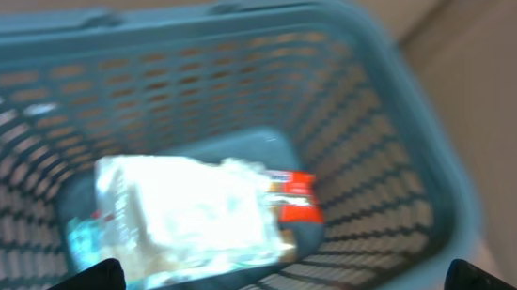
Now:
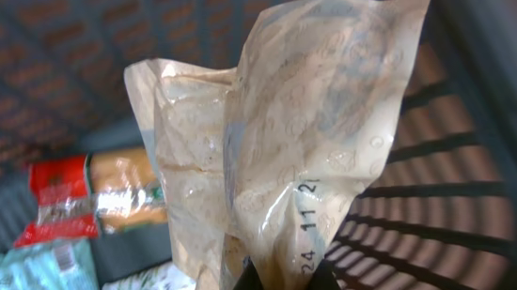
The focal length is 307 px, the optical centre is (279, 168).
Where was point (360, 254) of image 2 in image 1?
[343, 258]
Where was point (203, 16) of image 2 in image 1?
[261, 86]
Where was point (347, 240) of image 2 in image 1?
[333, 254]
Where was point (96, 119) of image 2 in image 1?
[170, 139]
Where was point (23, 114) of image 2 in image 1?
[139, 123]
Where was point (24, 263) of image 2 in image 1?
[93, 230]
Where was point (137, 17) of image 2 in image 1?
[229, 79]
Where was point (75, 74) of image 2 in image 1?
[180, 104]
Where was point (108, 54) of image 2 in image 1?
[203, 96]
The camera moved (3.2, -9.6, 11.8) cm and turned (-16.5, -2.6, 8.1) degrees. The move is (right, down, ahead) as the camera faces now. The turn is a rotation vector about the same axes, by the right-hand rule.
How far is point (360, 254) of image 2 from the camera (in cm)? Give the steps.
Same point in image 1: (343, 258)
Lens distortion: small
Without the rotation = (343, 258) rotated by (16.5, 2.6, -8.1) degrees = (361, 157)
Shift in y = 157 - 254 = -97 px
Pixels from centre = 157 - 168 = -11 px
Depth = (focal length · move down - pixels from centre · move ahead) / shift = (307 · (-9.6) - (-11) · 11.8) / (-97) = (-2947.2 - (-129.8)) / (-97) = -2817.4 / (-97) = 29.0 cm
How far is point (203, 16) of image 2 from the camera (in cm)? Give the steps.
Same point in image 1: (261, 86)
Lens distortion: small
Without the rotation = (261, 86) rotated by (16.5, 2.6, -8.1) degrees = (254, -16)
Shift in x = 254 - 203 = 51 px
Pixels from centre = 254 - 279 = -25 px
Depth = (focal length · move right - pixels from centre · move ahead) / shift = (307 · 3.2 - (-25) · 11.8) / 51 = (982.4 - (-295)) / 51 = 1277.4 / 51 = 25.0 cm
